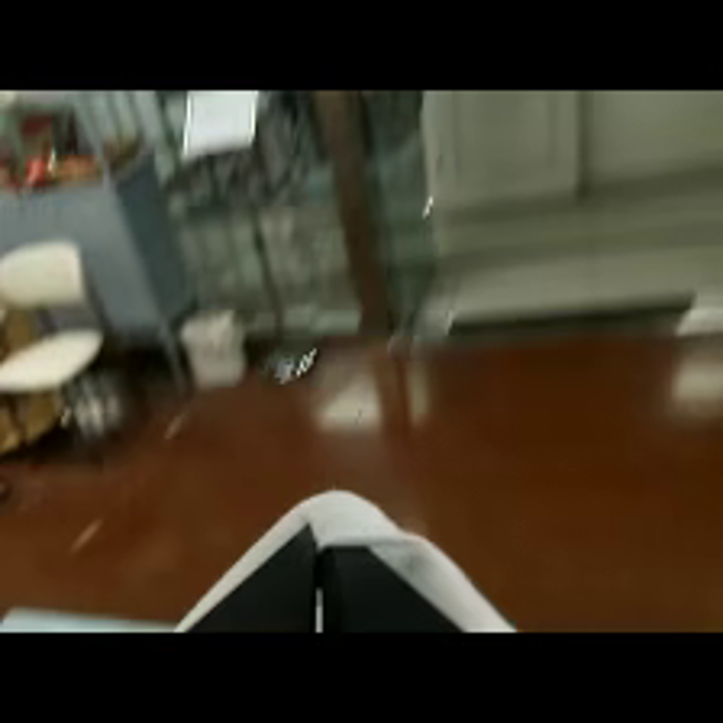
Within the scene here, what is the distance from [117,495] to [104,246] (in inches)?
42.97

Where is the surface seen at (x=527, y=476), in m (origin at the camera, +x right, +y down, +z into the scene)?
(0.639, 0.219, 2.211)

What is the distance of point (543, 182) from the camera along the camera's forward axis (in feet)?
12.535

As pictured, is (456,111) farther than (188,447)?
Yes

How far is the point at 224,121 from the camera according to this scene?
8.945ft

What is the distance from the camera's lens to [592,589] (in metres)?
1.790

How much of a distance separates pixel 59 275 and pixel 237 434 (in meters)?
0.944

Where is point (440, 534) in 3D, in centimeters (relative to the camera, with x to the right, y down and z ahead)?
(35.5, 36.8, 207.0)

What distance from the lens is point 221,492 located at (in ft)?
8.121

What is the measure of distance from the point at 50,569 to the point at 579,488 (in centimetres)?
159.3

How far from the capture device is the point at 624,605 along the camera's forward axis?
173.0cm

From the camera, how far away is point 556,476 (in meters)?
2.184

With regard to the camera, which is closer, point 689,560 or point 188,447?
point 689,560

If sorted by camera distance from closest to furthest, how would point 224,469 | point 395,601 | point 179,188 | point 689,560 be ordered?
point 395,601 → point 689,560 → point 224,469 → point 179,188

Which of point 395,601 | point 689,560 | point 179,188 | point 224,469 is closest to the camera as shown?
point 395,601

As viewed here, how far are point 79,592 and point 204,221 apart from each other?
2.026m

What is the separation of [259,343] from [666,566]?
2025 millimetres

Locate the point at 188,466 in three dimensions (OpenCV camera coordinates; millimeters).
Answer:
(-445, 227, 2634)

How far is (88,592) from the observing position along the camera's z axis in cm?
216.6

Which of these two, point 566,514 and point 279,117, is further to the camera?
point 279,117

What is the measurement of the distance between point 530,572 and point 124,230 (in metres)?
2.065

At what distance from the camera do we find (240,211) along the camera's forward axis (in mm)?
3562

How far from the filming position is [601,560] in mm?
1866
